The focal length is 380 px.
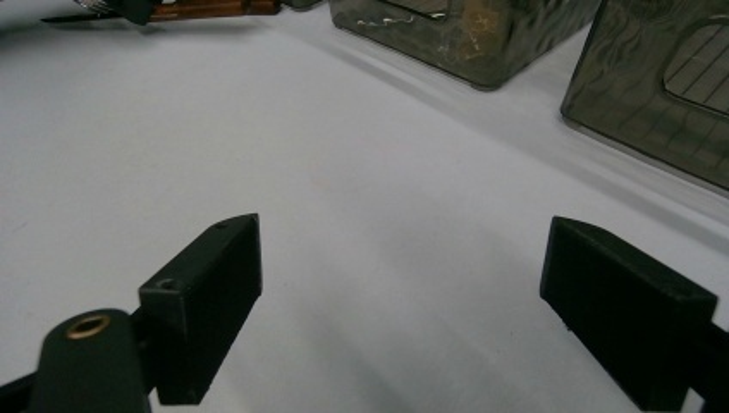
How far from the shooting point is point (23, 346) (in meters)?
0.140

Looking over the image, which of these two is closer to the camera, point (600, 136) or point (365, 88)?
point (600, 136)

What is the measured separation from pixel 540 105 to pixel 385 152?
91 mm

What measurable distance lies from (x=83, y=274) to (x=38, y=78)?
8.50 inches

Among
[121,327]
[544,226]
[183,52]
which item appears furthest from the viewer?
[183,52]

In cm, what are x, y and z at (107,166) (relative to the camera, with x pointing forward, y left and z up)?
(20.8, 14.4, 2.3)

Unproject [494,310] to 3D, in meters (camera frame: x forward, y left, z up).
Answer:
(0.134, -0.047, -0.037)

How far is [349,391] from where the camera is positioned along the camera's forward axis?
0.121m

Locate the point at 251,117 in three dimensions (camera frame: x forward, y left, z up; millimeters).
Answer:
(222, 67, 53)

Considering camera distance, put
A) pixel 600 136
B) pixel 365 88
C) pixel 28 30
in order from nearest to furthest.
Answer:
pixel 600 136 → pixel 365 88 → pixel 28 30

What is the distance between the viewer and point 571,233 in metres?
0.086

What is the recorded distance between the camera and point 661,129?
0.160 metres

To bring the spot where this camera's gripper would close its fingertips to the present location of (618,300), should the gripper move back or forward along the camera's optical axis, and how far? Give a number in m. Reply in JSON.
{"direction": "back", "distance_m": 0.039}

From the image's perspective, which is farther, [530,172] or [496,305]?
[530,172]

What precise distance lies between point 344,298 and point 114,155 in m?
0.166

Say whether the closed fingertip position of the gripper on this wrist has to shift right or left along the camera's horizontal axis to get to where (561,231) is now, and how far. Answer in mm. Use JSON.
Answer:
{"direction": "right", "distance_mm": 38}

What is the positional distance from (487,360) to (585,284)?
0.176 feet

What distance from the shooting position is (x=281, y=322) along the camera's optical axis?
0.138 meters

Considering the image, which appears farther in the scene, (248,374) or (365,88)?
(365,88)

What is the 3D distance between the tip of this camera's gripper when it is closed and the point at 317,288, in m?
0.050

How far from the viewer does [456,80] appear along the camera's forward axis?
8.90 inches

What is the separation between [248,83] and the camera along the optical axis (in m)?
0.248

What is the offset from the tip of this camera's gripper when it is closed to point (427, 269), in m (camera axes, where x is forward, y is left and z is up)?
(0.035, -0.016, -0.018)

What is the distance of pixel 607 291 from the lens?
0.248ft

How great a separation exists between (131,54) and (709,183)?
0.375m

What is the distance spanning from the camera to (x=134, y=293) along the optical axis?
0.500 ft

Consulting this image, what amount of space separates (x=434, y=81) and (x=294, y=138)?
9.2 centimetres
